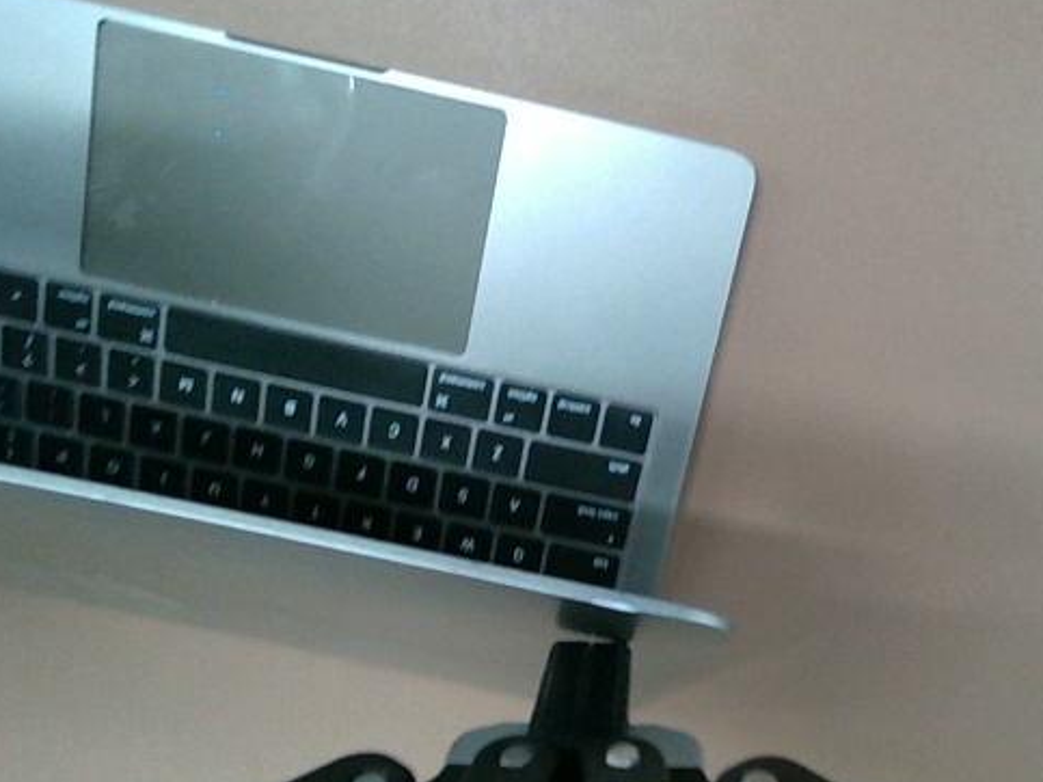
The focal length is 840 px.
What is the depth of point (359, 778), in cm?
10.9
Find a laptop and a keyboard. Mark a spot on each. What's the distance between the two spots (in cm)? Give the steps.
Laptop: at (368, 312), depth ≈ 28.7 cm
Keyboard: at (184, 402), depth ≈ 29.5 cm
Gap across the image ≈ 7.5 cm
Depth gap = 29.5 - 28.7 = 0.8 cm
Total distance = sqrt(gap across the image^2 + depth gap^2) = sqrt(7.5^2 + 0.8^2) = 7.5 cm
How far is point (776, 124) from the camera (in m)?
0.28
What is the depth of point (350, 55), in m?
0.28
